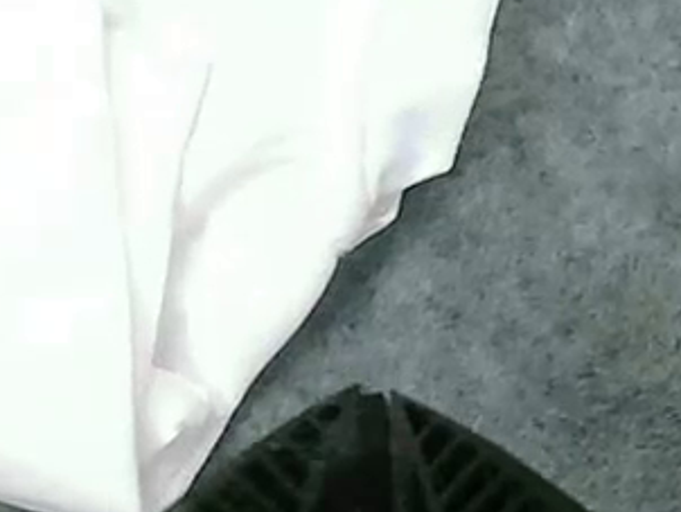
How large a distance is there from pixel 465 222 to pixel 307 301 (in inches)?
1.60

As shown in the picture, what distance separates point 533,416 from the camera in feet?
0.70

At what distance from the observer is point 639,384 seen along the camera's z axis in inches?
8.51

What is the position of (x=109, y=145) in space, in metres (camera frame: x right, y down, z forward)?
(-0.039, -0.019, 0.179)

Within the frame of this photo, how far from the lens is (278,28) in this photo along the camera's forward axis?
17.8 cm

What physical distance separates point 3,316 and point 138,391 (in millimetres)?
26

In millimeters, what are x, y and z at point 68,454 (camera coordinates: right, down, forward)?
(-46, 34, 182)

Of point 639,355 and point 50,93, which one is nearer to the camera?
point 50,93

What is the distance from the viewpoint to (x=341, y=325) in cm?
20.5

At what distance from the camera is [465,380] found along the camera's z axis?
0.21 m

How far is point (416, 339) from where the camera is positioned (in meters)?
0.21

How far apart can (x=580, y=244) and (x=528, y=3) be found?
50 mm

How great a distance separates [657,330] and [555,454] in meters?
0.04

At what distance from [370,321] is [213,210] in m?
0.04

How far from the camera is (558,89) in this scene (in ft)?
0.68

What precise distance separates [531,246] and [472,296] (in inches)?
0.63

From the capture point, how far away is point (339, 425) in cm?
12.5

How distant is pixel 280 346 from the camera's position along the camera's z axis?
0.629ft

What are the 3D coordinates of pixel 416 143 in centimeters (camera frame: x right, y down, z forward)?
(1.3, -2.0, 17.9)
